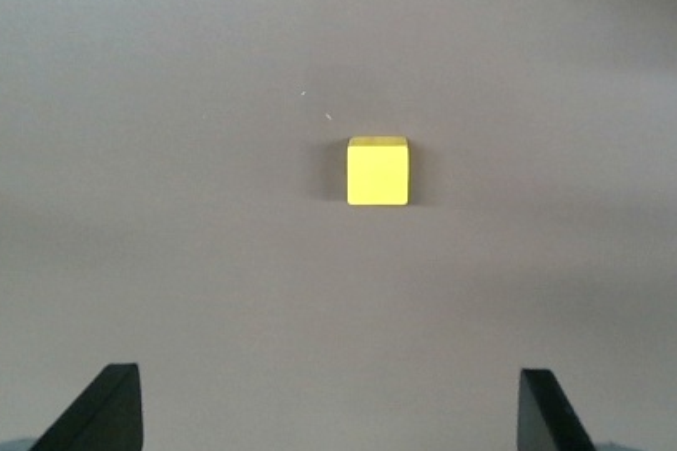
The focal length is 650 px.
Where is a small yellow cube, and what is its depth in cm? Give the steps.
Location: (376, 157)
Edges: (378, 137), (378, 203)
Span in pixels = 203 - 137 = 66 px
Physical span ≈ 5.5 cm
Distance = focal length · physical span / span in pixels = 650 · 5.5 / 66 = 54.2 cm
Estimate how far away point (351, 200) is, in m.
0.52
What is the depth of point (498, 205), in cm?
58.1
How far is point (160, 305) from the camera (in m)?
0.60
